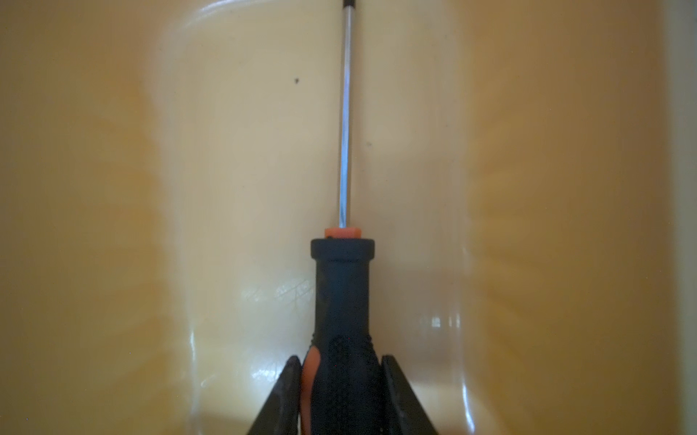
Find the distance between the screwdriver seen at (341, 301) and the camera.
roughly 8.8 cm
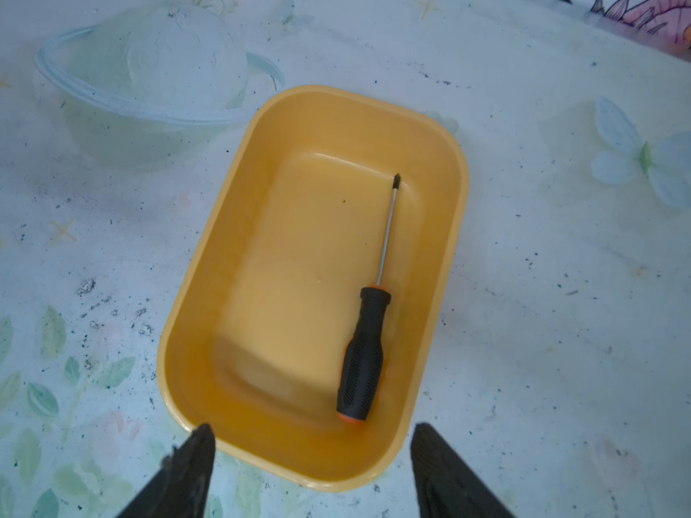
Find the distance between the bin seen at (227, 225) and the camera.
roughly 20.8 cm
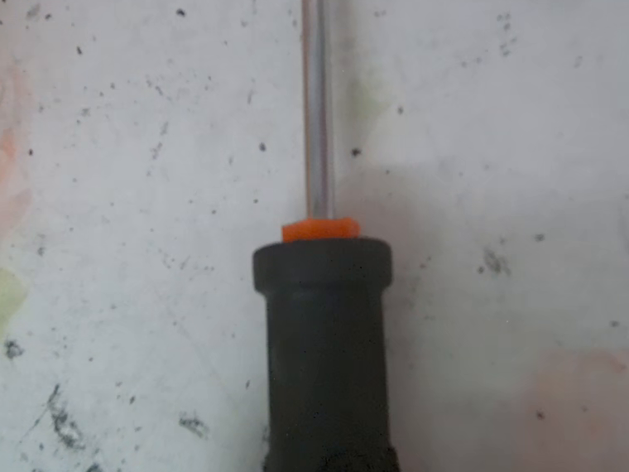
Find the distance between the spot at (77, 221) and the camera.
roughly 12.6 cm
